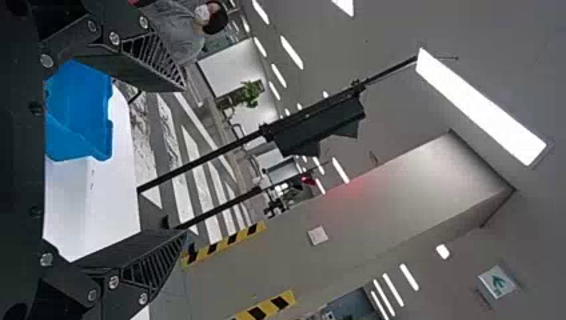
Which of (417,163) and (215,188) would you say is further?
(215,188)

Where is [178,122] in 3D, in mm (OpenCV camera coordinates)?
(-1755, -592, 4648)

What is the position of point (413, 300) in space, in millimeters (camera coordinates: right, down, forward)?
(2722, 3082, 6235)

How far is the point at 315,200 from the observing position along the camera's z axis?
255.0 cm

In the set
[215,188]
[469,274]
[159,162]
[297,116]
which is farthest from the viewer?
[215,188]

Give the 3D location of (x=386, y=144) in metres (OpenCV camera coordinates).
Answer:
(1.407, -0.201, 4.120)

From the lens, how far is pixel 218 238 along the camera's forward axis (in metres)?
3.802

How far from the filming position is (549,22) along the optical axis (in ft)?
5.110

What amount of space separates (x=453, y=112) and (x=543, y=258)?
1343 millimetres

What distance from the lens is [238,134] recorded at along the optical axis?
24.624 feet

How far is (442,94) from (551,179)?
41.21 inches

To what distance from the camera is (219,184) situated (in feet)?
18.018

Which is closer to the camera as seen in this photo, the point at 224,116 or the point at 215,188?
the point at 215,188

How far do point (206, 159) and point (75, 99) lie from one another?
4.940 ft

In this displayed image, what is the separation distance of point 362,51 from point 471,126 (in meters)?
1.793

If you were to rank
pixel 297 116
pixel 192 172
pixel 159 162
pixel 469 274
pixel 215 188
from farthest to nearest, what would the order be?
pixel 215 188 > pixel 192 172 > pixel 469 274 > pixel 159 162 > pixel 297 116

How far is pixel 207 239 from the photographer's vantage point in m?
3.412

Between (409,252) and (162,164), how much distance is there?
102.78 inches

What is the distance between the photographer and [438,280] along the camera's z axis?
14.644 feet

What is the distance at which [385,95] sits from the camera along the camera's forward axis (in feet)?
11.804

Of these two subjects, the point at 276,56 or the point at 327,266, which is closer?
the point at 327,266

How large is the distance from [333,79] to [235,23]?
11.694ft

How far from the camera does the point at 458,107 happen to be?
2.358 meters
